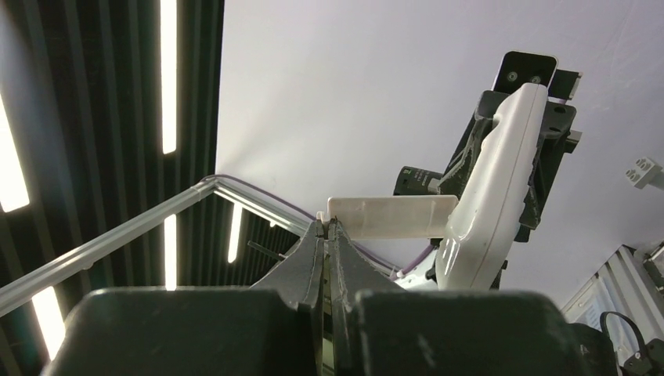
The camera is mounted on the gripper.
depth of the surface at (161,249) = 281.8 cm
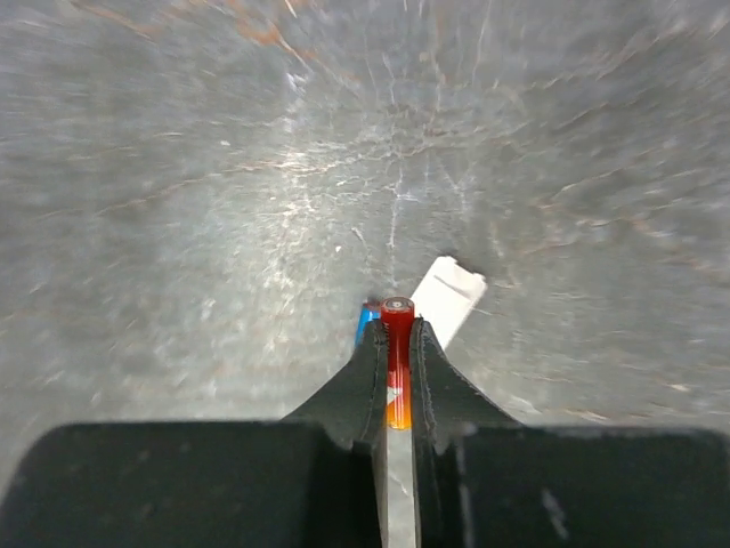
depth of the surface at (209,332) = 23.1 cm
